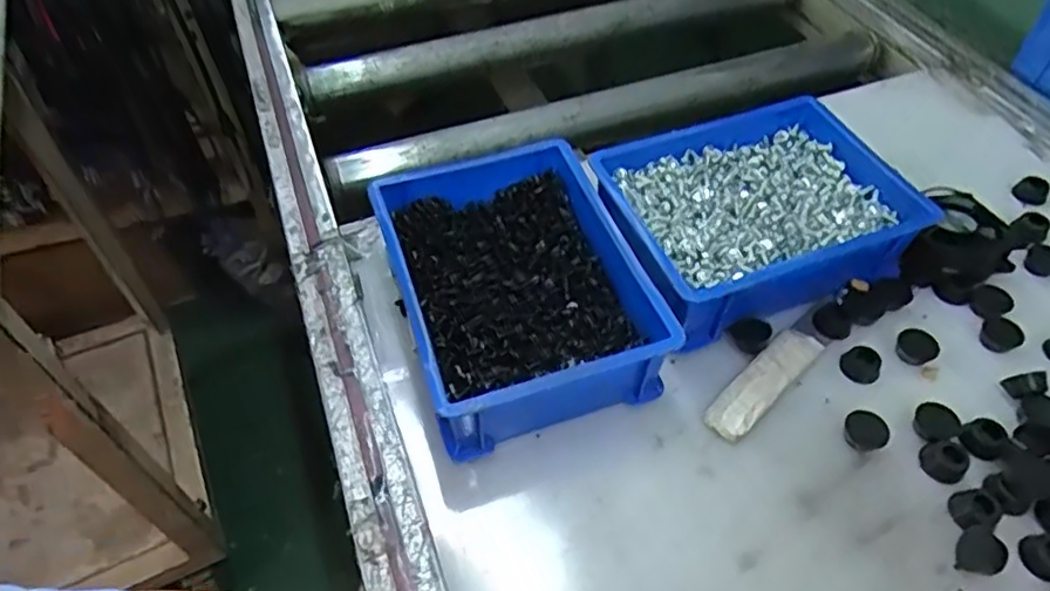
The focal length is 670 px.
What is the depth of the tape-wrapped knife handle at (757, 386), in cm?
43.1
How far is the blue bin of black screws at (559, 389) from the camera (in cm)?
44.9
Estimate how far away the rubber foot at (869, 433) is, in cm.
40.8
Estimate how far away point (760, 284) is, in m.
0.455
